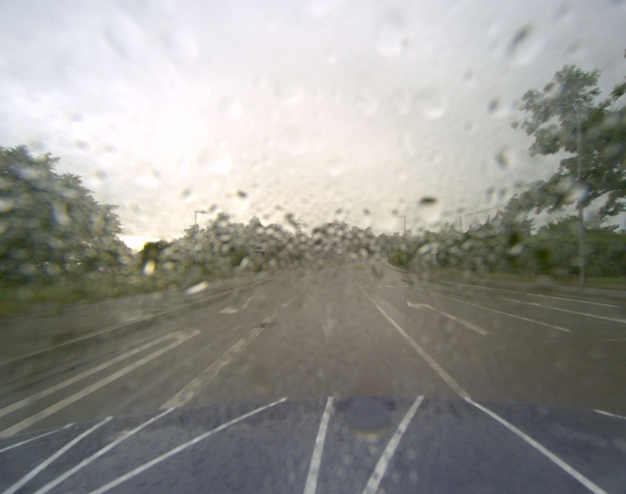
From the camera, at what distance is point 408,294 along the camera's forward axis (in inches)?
465

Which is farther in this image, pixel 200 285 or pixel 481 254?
pixel 481 254

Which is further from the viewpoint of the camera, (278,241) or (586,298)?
(278,241)

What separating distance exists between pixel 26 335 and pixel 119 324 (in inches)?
59.8

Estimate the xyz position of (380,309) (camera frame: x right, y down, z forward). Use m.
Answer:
(2.28, 2.09, 8.54)

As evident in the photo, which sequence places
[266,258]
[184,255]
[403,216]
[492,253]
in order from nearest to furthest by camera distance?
[184,255] < [492,253] < [403,216] < [266,258]

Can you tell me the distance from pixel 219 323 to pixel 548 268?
96.5 feet

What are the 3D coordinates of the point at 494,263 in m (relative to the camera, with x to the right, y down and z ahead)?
(19.44, 1.74, 26.94)

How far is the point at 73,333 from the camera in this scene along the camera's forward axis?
603 cm

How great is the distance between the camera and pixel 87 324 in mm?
6877

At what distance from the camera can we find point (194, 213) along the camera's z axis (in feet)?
55.9

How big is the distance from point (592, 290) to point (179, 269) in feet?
72.9

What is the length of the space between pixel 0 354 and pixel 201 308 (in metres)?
4.80

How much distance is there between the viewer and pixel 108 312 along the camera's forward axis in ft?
27.7

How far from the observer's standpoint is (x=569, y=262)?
22.5 metres

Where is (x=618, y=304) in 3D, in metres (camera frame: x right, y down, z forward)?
(9.79, 1.83, 7.69)

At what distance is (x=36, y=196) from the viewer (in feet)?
55.3

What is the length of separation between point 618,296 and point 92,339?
15416 millimetres

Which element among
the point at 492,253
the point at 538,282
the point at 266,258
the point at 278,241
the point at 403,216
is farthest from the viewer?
the point at 278,241

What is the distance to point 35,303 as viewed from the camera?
9.36 m

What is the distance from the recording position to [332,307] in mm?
9202

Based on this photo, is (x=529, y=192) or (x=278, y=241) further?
(x=278, y=241)

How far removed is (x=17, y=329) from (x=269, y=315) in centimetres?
565
